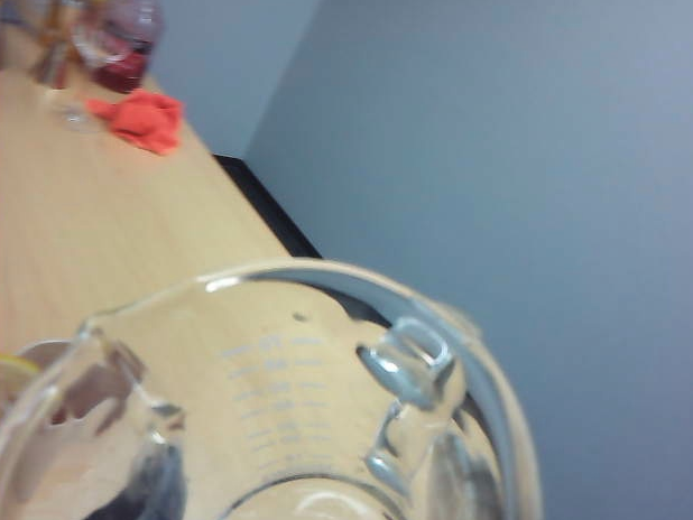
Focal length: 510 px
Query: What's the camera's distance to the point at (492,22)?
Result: 1.64 metres
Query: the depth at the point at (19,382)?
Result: 0.31 metres
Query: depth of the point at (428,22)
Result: 1.82 metres
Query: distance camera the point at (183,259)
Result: 0.63 metres
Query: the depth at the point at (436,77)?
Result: 1.79 metres
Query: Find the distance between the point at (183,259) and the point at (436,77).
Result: 1.42 metres
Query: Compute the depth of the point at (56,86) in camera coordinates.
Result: 0.80 metres
